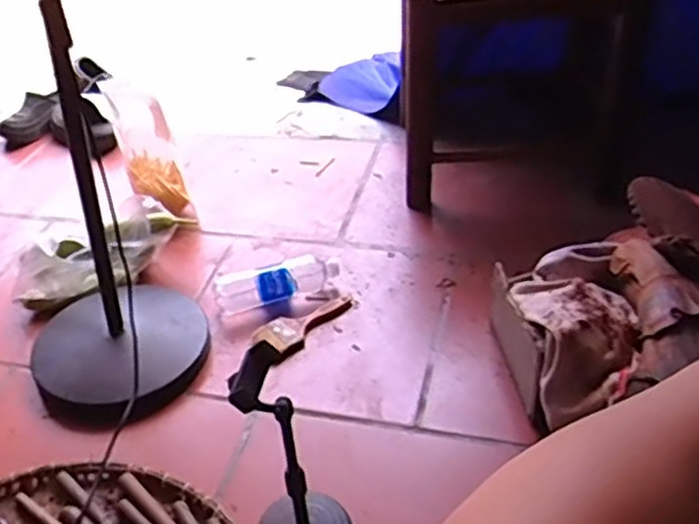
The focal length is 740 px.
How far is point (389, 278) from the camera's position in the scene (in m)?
1.244

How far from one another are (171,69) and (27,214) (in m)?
0.940

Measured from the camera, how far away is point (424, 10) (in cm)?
121.2

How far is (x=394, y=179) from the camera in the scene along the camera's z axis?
148.6 centimetres

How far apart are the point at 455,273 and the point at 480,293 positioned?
0.065 metres

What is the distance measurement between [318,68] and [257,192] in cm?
83.7

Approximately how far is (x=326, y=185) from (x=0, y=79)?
118.6 cm

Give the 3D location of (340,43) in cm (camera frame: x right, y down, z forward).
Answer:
(-3.4, -65.9, 224.3)

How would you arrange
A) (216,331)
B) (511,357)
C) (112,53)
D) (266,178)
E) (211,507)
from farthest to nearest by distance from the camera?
(112,53), (266,178), (216,331), (511,357), (211,507)

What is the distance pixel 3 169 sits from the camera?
5.474ft

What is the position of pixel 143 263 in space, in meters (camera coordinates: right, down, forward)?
(-0.366, 0.002, 1.275)

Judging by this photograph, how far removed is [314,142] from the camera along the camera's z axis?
1.639 meters

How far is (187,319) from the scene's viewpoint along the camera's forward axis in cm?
113.1

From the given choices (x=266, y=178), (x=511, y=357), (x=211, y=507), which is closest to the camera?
(x=211, y=507)

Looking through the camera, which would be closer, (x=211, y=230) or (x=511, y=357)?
(x=511, y=357)

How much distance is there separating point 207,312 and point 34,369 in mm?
284

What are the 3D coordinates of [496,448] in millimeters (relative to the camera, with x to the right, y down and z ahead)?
(180, 233, 945)

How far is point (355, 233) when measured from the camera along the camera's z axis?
1.363 metres

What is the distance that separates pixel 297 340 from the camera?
3.690 ft

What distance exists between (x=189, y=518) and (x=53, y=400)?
0.316m

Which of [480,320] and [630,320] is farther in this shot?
[480,320]

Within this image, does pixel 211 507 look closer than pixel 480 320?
Yes

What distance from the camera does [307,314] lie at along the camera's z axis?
1173 mm
